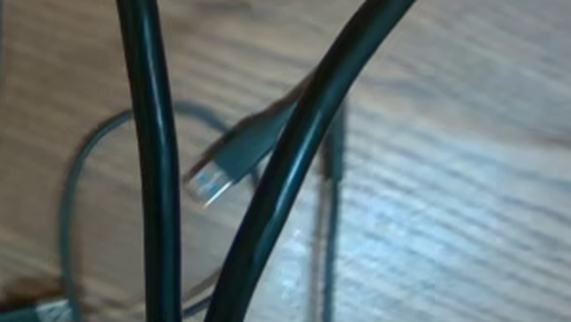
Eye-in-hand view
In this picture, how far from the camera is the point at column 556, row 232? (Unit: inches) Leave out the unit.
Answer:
10.6
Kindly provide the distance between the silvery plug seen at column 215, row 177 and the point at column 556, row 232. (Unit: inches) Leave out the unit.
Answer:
5.5
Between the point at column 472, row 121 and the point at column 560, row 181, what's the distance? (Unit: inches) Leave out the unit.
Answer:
1.7
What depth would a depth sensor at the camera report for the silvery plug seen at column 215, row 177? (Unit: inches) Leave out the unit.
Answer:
9.5
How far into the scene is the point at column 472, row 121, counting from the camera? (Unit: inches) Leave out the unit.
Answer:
10.5
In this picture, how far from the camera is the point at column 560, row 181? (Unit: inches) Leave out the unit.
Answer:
10.6
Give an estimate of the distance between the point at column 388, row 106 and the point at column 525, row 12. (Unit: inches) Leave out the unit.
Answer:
2.6
